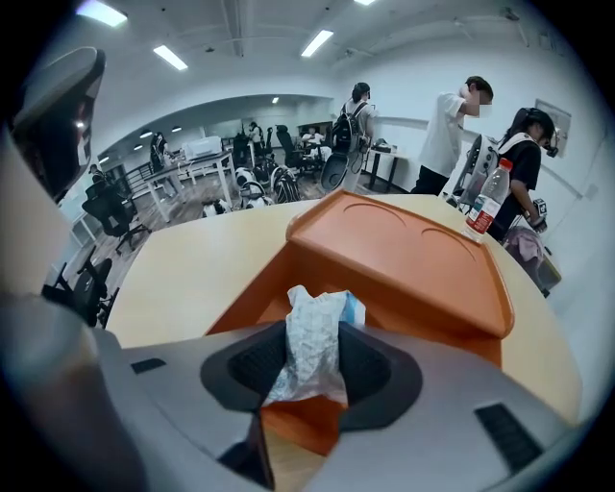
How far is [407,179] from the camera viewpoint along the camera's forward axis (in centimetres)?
249.4

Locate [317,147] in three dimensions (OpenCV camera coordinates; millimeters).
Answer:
(174, -2189, 2759)

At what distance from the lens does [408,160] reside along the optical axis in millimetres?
2310

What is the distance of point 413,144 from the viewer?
81.37 inches

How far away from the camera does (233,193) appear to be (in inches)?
91.65

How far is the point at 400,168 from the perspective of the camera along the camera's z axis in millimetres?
2568

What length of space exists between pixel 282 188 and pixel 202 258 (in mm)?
1709

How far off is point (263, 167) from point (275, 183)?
986 millimetres

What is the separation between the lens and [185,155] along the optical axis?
138.8 cm

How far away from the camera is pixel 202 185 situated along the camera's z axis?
107.86 inches

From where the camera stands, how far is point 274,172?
2.11 m

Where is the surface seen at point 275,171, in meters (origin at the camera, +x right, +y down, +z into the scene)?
(-0.540, -1.226, 2.109)

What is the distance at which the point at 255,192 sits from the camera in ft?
5.13

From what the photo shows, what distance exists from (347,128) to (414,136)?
6.395ft

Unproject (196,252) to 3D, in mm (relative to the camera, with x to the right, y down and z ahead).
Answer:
(-262, 7, 288)
